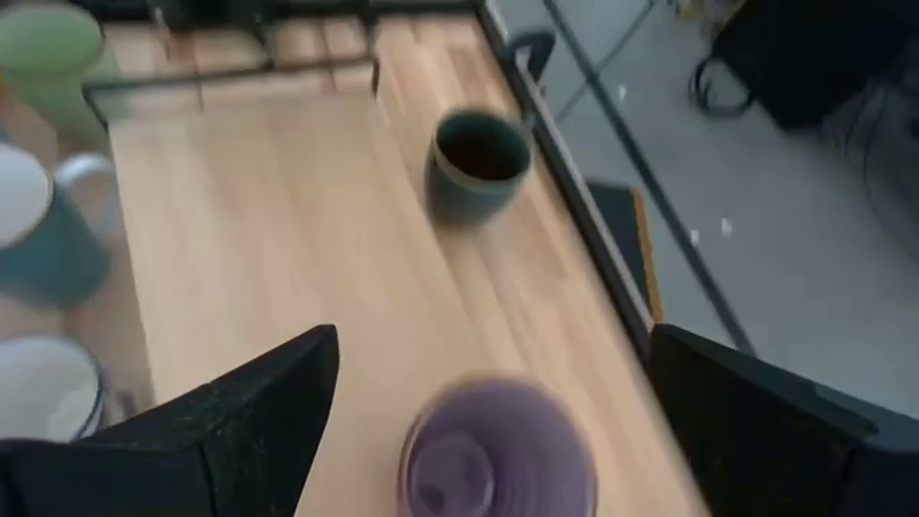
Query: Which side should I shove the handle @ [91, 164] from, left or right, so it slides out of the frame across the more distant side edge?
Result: Left
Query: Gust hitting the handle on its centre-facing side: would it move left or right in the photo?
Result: Left
